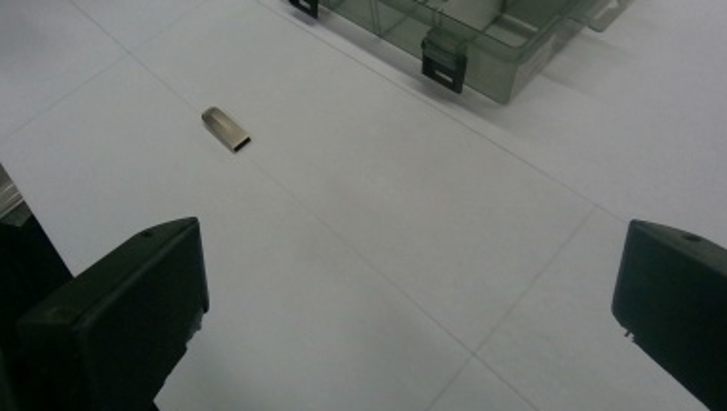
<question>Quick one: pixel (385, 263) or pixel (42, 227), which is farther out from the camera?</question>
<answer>Pixel (42, 227)</answer>
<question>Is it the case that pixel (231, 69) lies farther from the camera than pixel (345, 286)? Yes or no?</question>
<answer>Yes</answer>
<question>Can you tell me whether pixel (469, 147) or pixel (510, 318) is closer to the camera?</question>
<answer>Pixel (510, 318)</answer>
